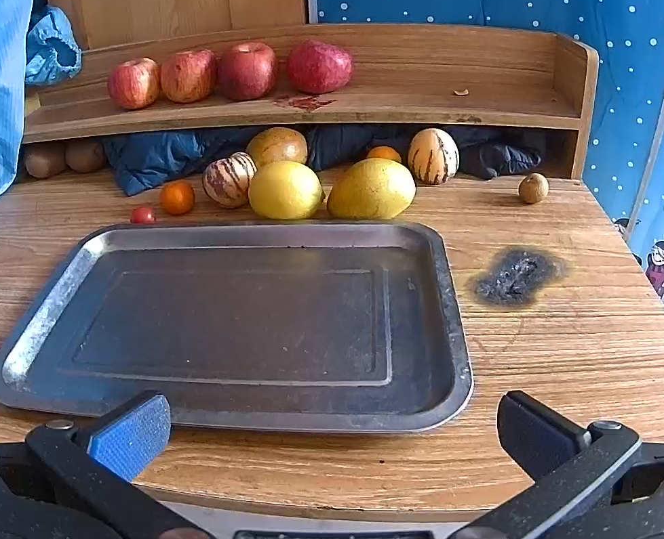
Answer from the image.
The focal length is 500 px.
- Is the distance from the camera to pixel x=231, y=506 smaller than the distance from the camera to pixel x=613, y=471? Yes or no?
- no
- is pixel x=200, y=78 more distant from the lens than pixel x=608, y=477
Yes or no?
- yes
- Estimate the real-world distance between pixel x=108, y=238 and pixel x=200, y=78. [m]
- 0.208 m
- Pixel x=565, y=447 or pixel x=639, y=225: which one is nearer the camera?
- pixel x=565, y=447
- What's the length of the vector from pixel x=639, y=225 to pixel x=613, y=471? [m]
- 0.621 m
